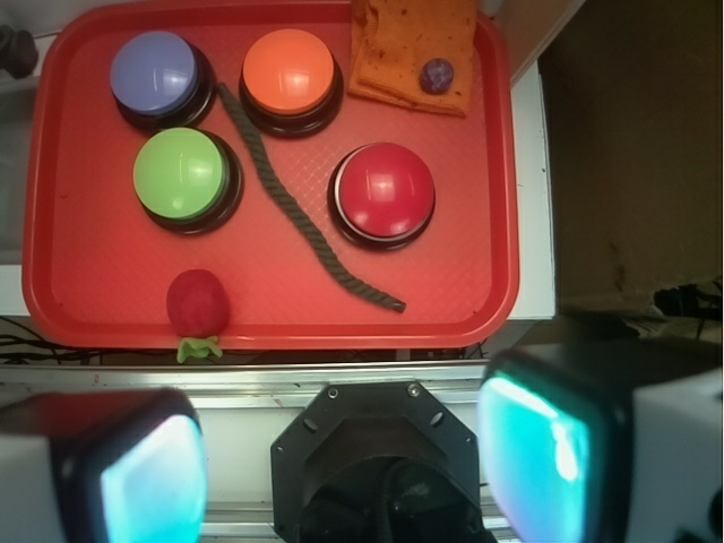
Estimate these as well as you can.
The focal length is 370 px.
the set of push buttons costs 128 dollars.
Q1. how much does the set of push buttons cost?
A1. 128 dollars

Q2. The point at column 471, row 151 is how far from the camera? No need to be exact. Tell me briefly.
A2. About 312 millimetres from the camera.

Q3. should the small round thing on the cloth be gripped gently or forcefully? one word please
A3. gently

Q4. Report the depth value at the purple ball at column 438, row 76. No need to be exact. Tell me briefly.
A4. 289 millimetres.

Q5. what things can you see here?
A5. there's a red tray with four colored buttons, a dark rope, an orange cloth, a small purple ball and a red toy with a green top.

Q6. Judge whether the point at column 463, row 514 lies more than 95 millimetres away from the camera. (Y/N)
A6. Y

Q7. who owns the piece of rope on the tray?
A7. i can't tell who owns the rope from a photo.

